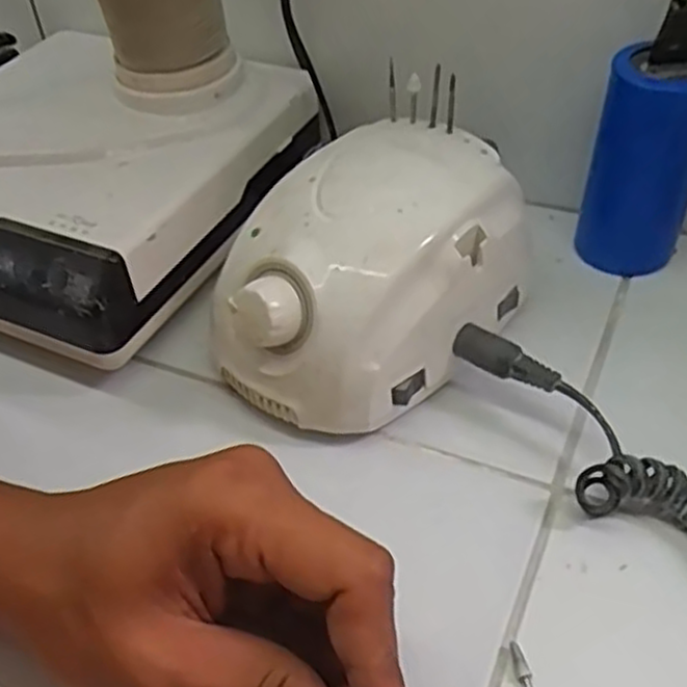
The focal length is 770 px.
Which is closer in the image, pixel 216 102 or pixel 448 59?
pixel 216 102

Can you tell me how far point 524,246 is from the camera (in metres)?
0.362

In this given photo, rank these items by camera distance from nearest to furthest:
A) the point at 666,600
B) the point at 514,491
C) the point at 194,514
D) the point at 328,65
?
the point at 194,514
the point at 666,600
the point at 514,491
the point at 328,65

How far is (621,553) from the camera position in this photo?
0.971ft

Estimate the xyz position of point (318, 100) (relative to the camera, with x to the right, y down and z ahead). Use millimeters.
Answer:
(-15, -136, 445)

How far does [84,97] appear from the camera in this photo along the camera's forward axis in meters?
0.405

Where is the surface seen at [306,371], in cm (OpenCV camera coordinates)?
(-1.6, 1.2, 32.1)

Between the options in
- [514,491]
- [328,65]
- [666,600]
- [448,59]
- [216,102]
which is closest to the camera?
[666,600]

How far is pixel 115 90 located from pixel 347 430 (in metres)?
0.215

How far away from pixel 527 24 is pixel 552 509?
14.23 inches

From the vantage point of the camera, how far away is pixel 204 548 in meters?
0.218

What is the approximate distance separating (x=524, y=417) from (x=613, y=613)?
0.310 feet

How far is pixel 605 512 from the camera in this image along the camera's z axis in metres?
0.304

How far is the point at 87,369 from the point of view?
0.359 m

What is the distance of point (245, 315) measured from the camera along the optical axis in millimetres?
311

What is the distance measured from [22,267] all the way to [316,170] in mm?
138

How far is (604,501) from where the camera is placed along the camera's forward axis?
300mm

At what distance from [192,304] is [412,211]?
0.431ft

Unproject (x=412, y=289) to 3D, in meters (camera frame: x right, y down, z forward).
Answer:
(0.027, -0.021, 0.314)

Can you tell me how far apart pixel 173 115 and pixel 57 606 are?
25.9cm

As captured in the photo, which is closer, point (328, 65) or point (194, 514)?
point (194, 514)

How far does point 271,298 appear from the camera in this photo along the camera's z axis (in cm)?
30.9

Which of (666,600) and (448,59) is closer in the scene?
(666,600)
